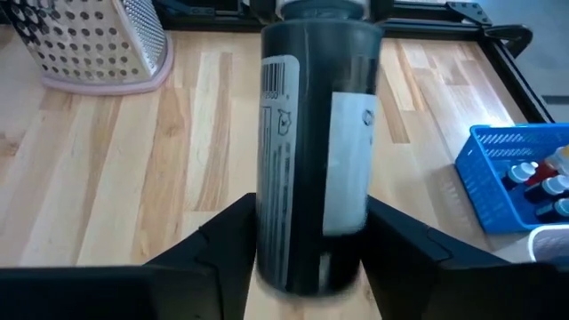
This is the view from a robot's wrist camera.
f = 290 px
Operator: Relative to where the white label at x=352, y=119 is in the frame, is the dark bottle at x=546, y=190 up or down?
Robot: Down
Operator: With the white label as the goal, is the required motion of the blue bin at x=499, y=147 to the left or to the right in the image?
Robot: Left
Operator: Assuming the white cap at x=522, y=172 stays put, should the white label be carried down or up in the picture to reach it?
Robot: Down
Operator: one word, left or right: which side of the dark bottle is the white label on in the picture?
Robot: Left
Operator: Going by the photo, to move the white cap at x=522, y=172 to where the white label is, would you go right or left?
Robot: Left
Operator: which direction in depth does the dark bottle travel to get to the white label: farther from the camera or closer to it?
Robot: Closer
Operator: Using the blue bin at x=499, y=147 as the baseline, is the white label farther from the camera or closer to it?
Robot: Closer
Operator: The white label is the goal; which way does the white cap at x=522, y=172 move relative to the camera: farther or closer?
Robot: Closer
